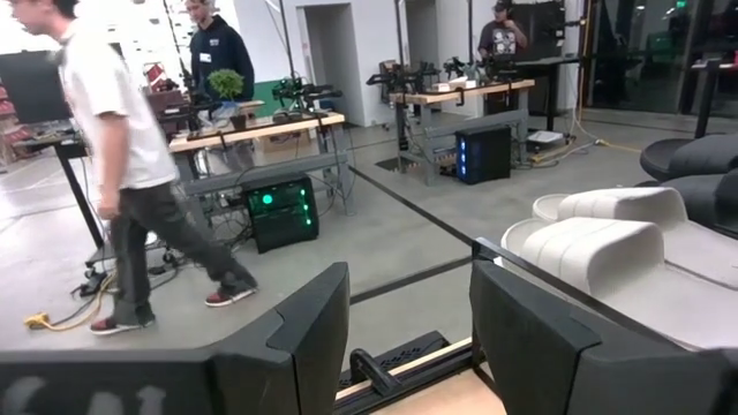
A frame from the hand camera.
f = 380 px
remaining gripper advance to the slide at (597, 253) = 168 mm
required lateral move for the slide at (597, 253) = right
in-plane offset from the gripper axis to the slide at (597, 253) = right 167 mm; down 75 mm
